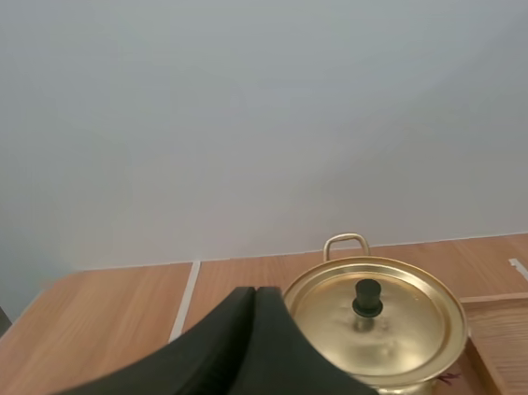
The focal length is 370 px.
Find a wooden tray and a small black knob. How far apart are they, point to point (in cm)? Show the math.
Wooden tray: at (527, 352), depth: about 35.9 cm
Small black knob: at (367, 304), depth: about 32.6 cm
Offset in the image plane: about 17.6 cm
Depth offset = 35.9 - 32.6 = 3.3 cm
Distance = sqrt(offset in the image plane^2 + depth offset^2) = sqrt(17.6^2 + 3.3^2) = 17.9 cm
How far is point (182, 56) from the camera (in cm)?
41.1
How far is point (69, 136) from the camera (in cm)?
45.2
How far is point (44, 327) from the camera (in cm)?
44.7
